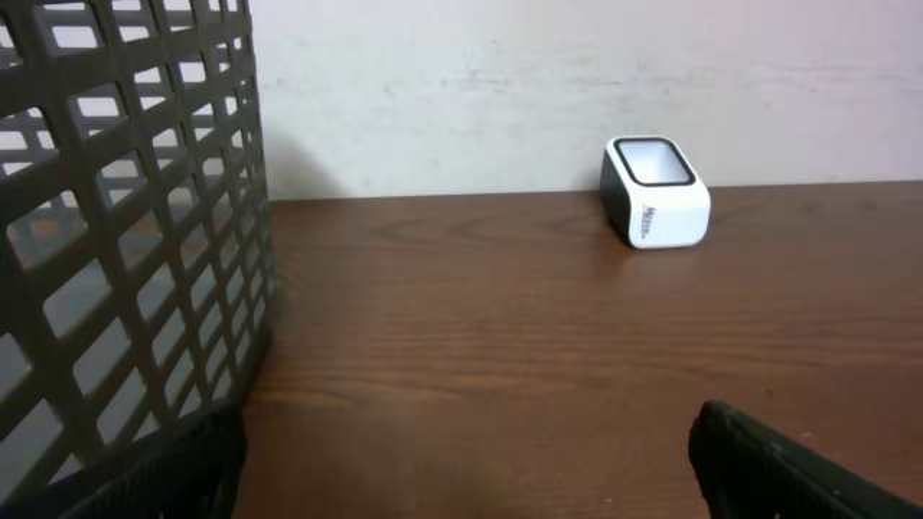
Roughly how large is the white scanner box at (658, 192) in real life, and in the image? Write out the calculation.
Real size ≈ 11.0 cm
Edges: (602, 192), (707, 192)
Size in pixels = 707 - 602 = 105 px
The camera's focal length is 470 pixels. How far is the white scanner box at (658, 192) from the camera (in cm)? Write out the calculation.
Distance from the camera = focal length × real size / size in pixels = 470 × 11.0 / 105 = 49.2 cm
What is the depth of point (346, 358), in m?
0.356
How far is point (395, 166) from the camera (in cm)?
59.6
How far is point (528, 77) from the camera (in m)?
0.552
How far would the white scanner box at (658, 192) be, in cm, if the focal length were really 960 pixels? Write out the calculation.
Distance from the camera = focal length × real size / size in pixels = 960 × 11.0 / 105 = 100.6 cm
